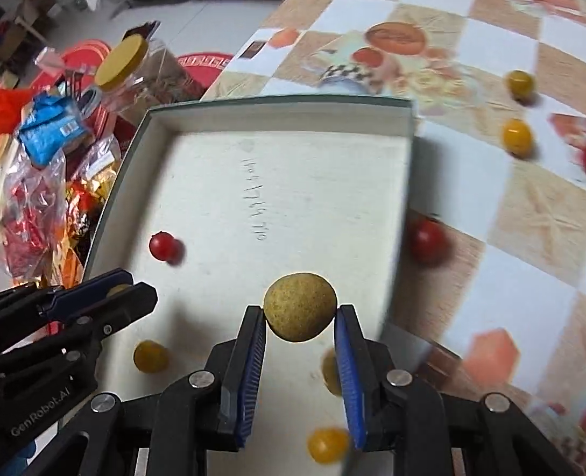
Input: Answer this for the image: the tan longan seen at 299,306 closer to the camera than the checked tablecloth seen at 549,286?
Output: yes
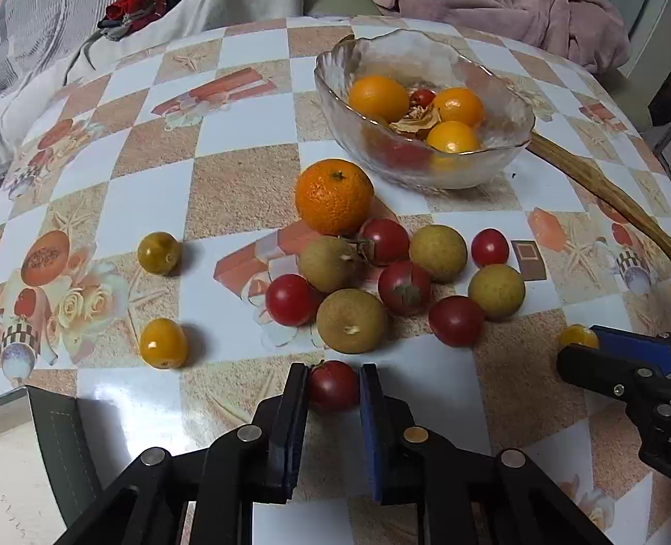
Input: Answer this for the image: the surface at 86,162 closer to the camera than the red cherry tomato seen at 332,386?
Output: no
